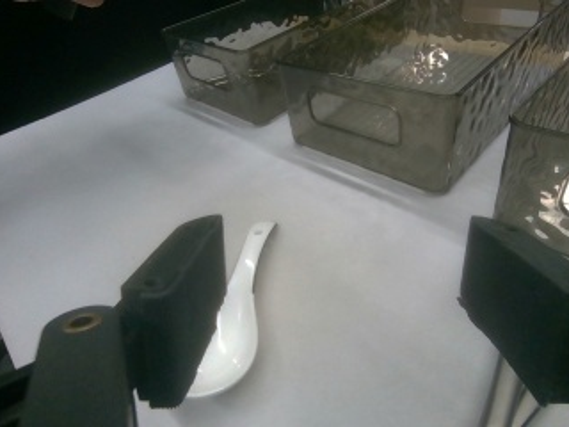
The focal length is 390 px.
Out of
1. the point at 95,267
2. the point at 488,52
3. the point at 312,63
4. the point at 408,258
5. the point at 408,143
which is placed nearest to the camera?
the point at 408,258

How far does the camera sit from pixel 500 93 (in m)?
0.27

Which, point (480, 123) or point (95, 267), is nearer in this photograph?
point (480, 123)

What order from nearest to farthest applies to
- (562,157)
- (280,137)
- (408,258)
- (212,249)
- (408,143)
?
(212,249)
(562,157)
(408,258)
(408,143)
(280,137)

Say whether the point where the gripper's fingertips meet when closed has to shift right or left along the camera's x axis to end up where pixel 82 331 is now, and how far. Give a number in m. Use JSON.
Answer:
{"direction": "left", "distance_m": 0.048}

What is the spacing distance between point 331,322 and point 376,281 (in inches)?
1.48

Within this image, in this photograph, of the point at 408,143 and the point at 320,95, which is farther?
the point at 320,95

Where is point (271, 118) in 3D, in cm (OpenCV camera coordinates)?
(-1.3, -9.7, 39.6)

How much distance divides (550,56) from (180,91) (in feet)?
1.33

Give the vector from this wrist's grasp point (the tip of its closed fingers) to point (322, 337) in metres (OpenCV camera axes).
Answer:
(0.005, 0.061, 0.099)

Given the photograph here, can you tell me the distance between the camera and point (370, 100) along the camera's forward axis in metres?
0.26

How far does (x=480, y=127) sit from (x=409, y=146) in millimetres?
59

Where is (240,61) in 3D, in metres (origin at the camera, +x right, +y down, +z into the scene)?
(-0.039, -0.137, 0.351)

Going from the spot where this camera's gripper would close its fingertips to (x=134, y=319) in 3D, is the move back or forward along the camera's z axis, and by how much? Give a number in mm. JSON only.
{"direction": "back", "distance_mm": 44}

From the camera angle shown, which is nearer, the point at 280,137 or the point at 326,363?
the point at 326,363

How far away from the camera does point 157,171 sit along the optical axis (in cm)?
36.8

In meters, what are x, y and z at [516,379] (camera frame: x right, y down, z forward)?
(0.108, 0.078, 0.173)

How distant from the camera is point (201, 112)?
1.453 ft

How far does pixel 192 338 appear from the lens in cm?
7.7

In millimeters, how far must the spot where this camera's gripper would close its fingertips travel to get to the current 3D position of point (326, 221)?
165

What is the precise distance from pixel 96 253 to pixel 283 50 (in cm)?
24.3

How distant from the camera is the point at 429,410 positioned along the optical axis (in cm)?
17.2

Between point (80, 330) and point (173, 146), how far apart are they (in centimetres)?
35.4

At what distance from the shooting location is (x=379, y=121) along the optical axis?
0.930ft

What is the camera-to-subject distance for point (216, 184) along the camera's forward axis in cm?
33.6

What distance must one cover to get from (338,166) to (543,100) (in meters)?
0.15

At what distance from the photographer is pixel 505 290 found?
7.9cm
